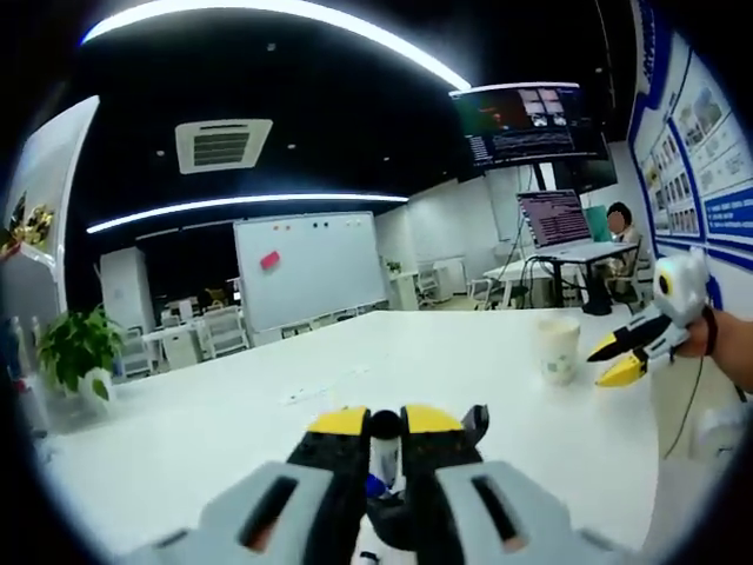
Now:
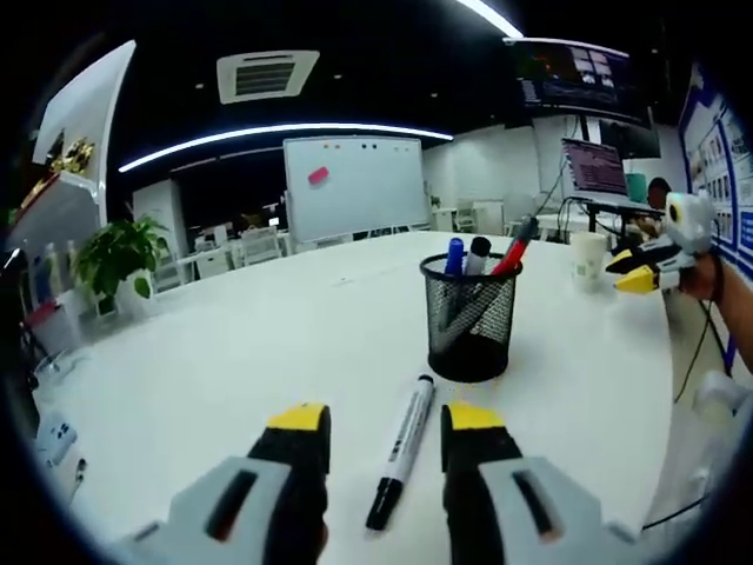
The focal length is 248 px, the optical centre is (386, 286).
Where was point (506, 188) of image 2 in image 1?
[465, 243]
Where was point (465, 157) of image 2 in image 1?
[421, 217]
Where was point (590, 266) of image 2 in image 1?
[562, 361]
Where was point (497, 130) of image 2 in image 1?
[450, 185]
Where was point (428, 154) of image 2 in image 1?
[384, 219]
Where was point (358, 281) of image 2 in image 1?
[307, 400]
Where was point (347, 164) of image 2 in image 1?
[299, 245]
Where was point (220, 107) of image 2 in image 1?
[180, 177]
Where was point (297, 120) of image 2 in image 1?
[254, 192]
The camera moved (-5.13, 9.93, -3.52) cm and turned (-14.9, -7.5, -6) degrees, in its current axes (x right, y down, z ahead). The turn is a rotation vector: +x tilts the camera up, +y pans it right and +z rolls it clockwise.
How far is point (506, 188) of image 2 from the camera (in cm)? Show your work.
In image 1: (465, 243)
Lens distortion: too large to triangulate
Depth by eye: about 456.7 cm
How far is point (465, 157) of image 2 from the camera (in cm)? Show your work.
In image 1: (421, 217)
Lens distortion: too large to triangulate
Depth by eye: about 517.0 cm
